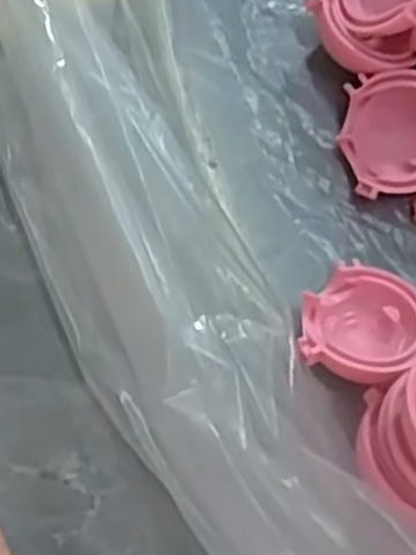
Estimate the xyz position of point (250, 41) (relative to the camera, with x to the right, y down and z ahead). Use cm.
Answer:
(1.1, -6.3, 22.2)

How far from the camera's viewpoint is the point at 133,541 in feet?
0.656

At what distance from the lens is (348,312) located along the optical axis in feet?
0.681

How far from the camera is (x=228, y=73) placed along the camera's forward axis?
0.221m

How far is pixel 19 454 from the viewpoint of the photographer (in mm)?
201

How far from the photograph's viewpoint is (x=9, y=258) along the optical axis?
0.691ft

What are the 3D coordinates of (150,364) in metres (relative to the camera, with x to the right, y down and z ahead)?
(-0.011, 0.017, 0.170)

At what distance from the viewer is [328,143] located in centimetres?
22.1

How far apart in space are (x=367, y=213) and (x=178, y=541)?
91 mm

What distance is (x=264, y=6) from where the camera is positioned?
0.225 meters

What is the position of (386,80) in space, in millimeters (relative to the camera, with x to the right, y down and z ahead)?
(44, -48, 207)

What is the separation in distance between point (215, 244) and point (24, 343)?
0.053 m

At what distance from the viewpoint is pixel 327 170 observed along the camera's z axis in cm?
21.9

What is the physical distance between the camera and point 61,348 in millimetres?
207

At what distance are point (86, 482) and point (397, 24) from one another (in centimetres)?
12.9

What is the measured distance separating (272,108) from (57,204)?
6.3cm

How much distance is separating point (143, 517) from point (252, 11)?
5.15 inches

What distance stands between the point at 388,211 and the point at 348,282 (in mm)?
24
